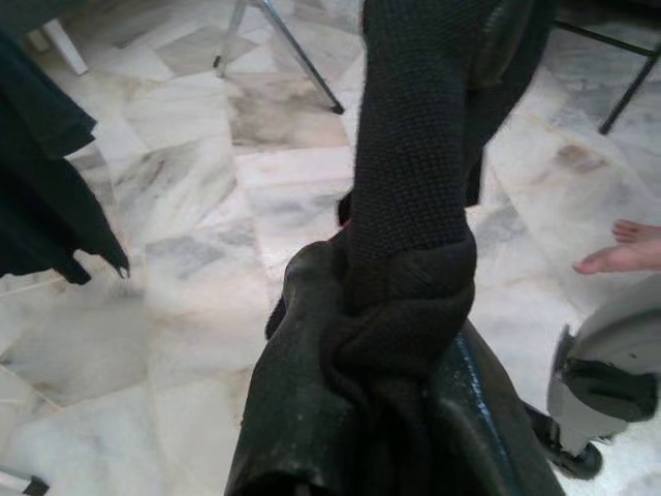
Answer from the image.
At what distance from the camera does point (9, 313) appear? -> Looks like 91.6 cm.
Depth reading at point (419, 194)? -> About 5.8 cm.
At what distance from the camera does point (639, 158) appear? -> Somewhere near 100.0 cm.
